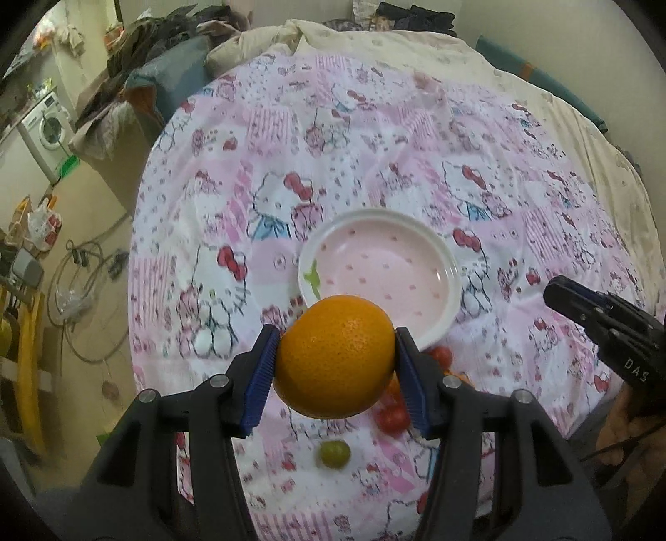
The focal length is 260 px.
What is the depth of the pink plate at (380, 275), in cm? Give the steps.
True span ≈ 20.2 cm
Opposite edges: (306, 241), (460, 299)
Apparent span = sqrt((460 - 306)^2 + (299 - 241)^2) = 165 px
Depth = focal length * true span / apparent span = 260 * 20.2 / 165 = 31.8 cm
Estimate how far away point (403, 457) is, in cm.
20.4
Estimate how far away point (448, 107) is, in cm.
46.4
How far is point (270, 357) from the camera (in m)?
0.10
